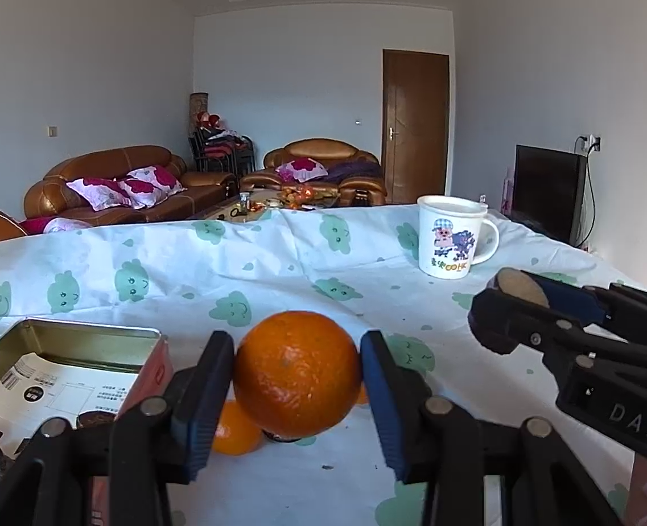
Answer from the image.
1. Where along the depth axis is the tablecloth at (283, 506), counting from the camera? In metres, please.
Close to 0.153 m.
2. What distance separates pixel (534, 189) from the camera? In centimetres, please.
I'd say 170.3 cm.
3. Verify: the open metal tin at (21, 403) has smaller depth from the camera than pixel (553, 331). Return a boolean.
False
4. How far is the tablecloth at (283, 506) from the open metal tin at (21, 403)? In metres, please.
My estimate is 0.212 m.
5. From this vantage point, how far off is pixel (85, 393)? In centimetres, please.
Maybe 20.7 cm.
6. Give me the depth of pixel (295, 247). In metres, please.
Estimated at 0.460 m.
